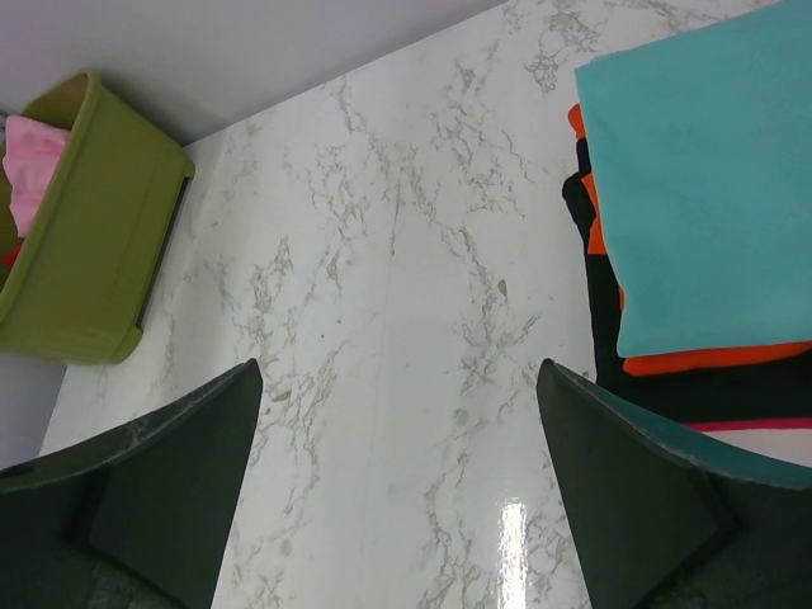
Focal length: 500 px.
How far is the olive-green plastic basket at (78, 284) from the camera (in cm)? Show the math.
Physical size ≈ 33.7 cm
Edge pixels: (75, 361), (115, 96)
Size in the image = √((115 - 75)² + (361 - 96)²) = 268 px
Distance from the camera = focal length · physical size / size in the image = 500 · 33.7 / 268 = 62.9 cm
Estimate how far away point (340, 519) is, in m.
0.401
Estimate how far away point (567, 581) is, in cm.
30.1
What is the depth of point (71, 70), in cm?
66.3
